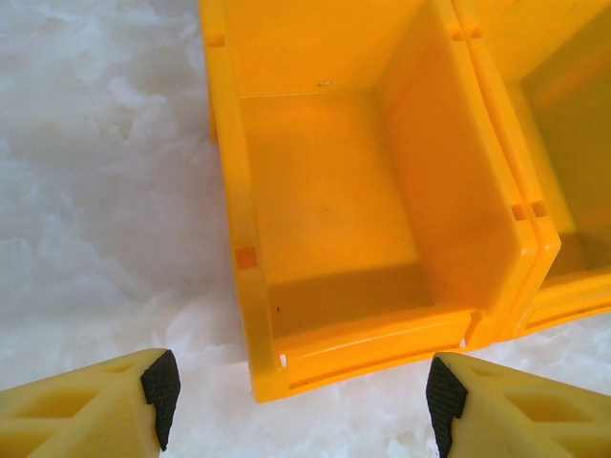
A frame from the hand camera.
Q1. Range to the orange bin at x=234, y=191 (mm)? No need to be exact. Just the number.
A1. 134

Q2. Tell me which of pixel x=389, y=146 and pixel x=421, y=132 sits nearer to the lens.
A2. pixel x=421, y=132

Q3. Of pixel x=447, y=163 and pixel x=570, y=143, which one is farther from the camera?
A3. pixel x=570, y=143

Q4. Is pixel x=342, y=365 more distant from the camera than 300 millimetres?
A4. No.

